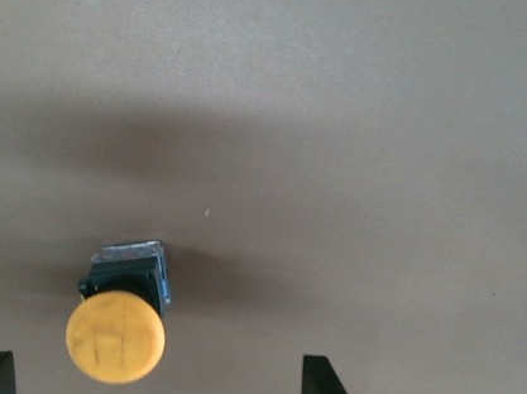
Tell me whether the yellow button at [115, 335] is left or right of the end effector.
Left, no doubt.

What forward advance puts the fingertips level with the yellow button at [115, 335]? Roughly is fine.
Close to 0.03 metres.

